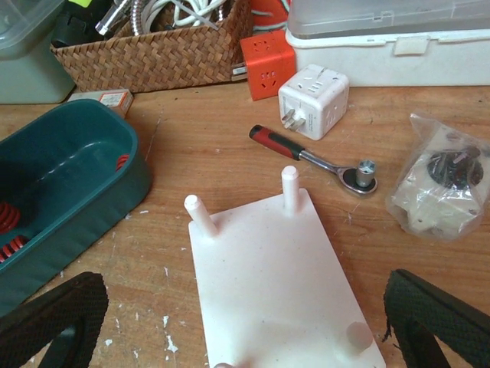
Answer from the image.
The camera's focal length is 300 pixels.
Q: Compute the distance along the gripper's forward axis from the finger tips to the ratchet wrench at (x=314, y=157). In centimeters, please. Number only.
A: 22.3
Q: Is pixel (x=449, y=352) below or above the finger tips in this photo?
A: Below
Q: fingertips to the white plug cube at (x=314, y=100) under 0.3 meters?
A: Yes
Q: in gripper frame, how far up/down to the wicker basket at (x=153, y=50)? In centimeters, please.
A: 5.3 up
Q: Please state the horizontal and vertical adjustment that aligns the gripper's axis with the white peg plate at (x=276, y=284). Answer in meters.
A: 0.024 to the right and 0.111 down
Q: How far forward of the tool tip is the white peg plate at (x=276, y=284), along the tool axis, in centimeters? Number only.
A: 10.9
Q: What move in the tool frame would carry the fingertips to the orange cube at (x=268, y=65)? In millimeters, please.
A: 24 to the right, 37 up and 311 forward
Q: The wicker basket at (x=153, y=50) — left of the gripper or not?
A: Yes
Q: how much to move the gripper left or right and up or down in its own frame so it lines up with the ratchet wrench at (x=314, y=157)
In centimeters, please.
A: 7.1 to the right and 4.6 down
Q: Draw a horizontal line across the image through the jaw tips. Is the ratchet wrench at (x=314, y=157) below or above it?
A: Above
